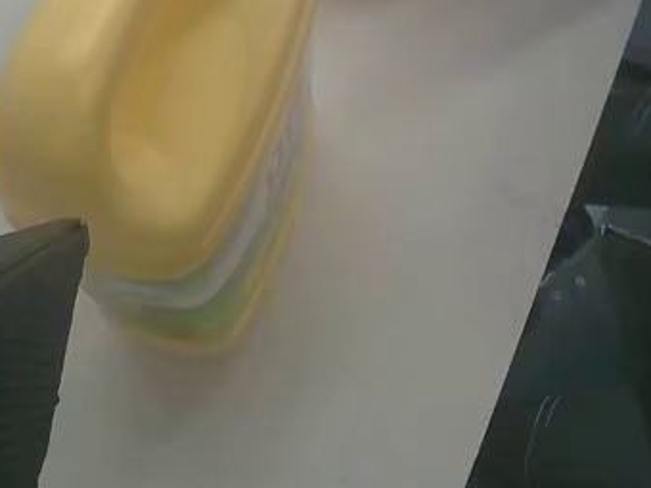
depth of the point at (650, 391): 3.5 inches.
the point at (544, 58) depth (from camera): 14.8 inches.
viewer distance to the point at (514, 299): 13.2 inches.
viewer distance to the point at (64, 339): 3.7 inches.
range to the point at (491, 188): 13.9 inches.
the point at (525, 180) depth: 13.9 inches.
the point at (560, 62) depth (from camera): 14.8 inches.
estimated 3D distance, the point at (525, 180) to the point at (560, 62): 2.7 inches.
